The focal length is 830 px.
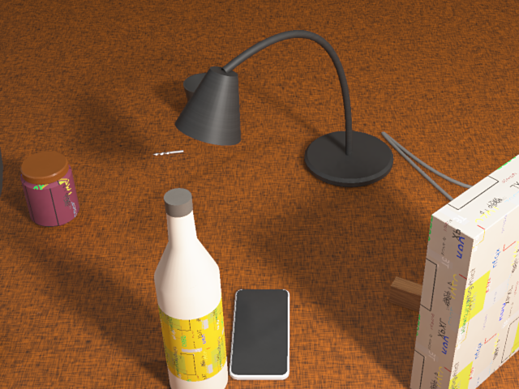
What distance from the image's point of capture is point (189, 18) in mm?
1908

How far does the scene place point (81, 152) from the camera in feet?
4.914

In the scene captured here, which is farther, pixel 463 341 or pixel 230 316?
pixel 230 316

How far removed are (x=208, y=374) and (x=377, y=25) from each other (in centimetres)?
106.7

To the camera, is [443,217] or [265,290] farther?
[265,290]

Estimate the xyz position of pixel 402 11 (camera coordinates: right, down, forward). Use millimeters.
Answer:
(326, -416, 1901)

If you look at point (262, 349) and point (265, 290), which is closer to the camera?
point (262, 349)

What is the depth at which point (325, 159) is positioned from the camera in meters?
1.428

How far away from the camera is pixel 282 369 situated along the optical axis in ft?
3.551

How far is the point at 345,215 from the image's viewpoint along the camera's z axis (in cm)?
133.7

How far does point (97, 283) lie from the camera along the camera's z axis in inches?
48.47

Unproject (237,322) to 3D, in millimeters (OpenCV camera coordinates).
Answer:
(-31, 177, 1149)

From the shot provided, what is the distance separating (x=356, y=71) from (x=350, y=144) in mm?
322

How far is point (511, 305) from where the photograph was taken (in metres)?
1.010

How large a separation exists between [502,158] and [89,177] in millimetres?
714

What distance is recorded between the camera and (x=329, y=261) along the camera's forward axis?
125.3cm

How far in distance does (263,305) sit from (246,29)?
2.824ft
